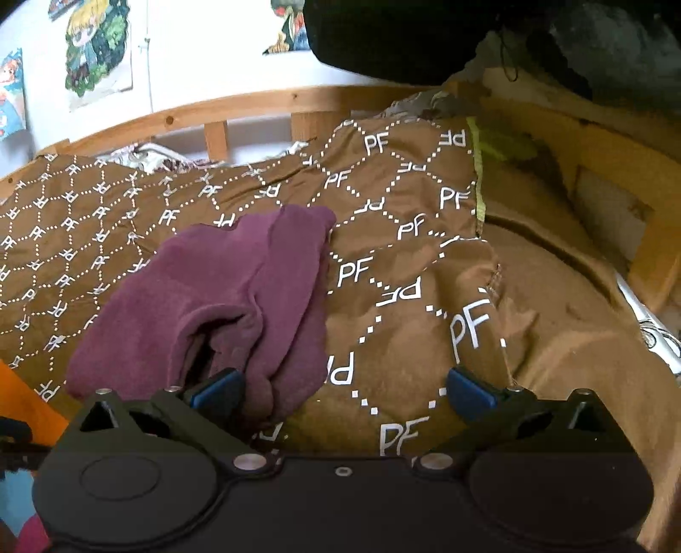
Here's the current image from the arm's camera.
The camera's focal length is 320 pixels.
How far back from the lens is pixel (187,54) (centimeters)? Digits only.

50.3

How much farther away does pixel (208,180) sit than pixel (542,239) (centimeters)? Digits only.

22.0

Order pixel (567,325) and pixel (367,260) by distance to the camera: which is closest?

pixel (567,325)

What distance separates pixel (252,212) from the camera (centimeters)? Digits only.

39.7

Under 30 cm from the camera, pixel (209,203)? Return a boolean.

False

What is the distance between pixel (187,54) and pixel (252,212), measured point to point (centimeters)? Digits only.

51.0

